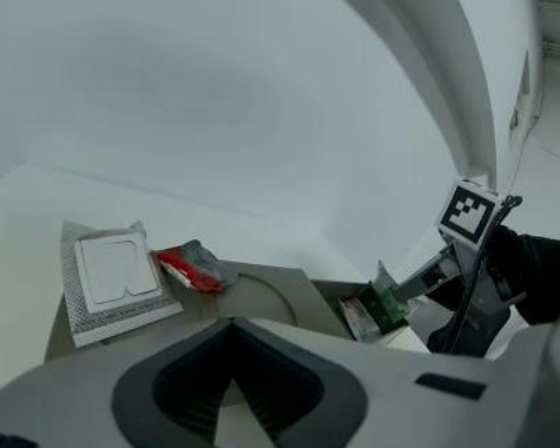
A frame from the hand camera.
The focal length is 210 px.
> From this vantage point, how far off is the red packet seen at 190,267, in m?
0.142 m or so.
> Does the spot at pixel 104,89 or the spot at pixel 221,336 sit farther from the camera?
The spot at pixel 104,89 is more distant.
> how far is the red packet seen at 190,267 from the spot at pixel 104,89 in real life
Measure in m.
0.350 m
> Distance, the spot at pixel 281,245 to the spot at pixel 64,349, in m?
0.417 m
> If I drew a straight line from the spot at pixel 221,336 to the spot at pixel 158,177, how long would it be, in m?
Roughly 0.378 m.
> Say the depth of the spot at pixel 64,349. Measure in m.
The depth is 0.060 m.
